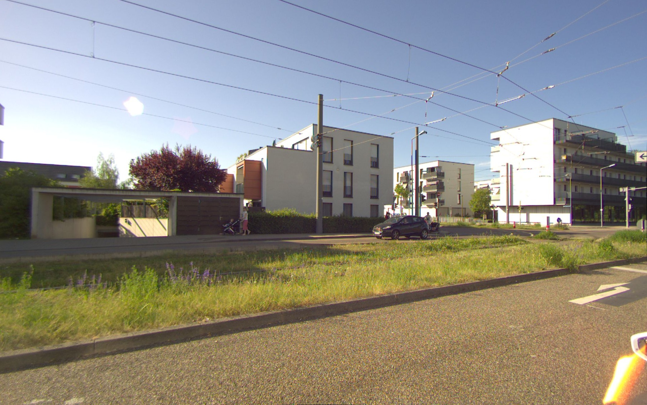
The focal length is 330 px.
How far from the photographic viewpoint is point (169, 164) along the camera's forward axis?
26106 mm

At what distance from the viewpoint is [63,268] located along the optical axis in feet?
26.2

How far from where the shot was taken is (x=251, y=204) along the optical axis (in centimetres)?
2617

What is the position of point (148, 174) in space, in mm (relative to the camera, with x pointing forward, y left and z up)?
(28759, 15413, 2547)

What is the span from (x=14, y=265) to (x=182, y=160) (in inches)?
719

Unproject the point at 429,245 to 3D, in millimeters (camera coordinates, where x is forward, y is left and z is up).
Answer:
(13210, -4126, -1564)

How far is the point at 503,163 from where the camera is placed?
59.8 metres

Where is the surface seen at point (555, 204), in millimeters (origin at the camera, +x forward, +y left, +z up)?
(53791, -37227, 95)

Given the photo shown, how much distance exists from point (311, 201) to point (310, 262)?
1932cm

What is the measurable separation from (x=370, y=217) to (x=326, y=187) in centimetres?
514

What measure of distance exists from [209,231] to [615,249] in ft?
64.2

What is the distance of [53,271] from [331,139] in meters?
24.5

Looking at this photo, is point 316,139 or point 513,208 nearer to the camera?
point 316,139

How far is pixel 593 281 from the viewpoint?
6776 millimetres

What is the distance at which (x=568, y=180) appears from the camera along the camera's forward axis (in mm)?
55116

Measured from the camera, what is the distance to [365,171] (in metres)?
32.3

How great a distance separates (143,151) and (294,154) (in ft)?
47.8

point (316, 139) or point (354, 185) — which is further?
point (354, 185)

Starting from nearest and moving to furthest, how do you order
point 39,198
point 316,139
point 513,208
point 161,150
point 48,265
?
point 48,265
point 39,198
point 316,139
point 161,150
point 513,208

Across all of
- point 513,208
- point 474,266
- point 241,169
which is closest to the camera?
point 474,266

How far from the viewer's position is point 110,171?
50.3 metres

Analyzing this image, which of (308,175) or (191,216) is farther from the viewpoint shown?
(308,175)

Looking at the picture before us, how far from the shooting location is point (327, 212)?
3015 centimetres
